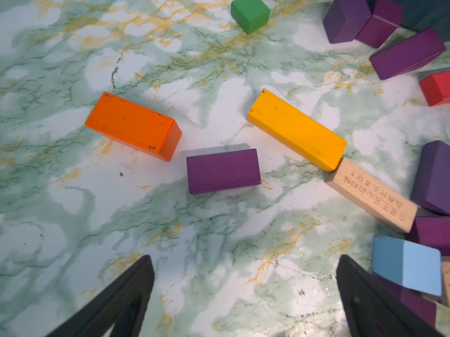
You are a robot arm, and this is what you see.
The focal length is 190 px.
Suppose the picture is spun 180°: on which side of the purple bar at pixel 227,170 does the small purple cube at pixel 382,24 land, right or left?

left

Would it be false to say the purple bar at pixel 227,170 is to the left of the tan block at pixel 394,209 from the camera's view?

no

In a Cartesian frame with y pointing up over the image, would subtracting the y of the purple bar at pixel 227,170 from the y of the small purple cube at pixel 382,24 give a negative or positive number?

positive

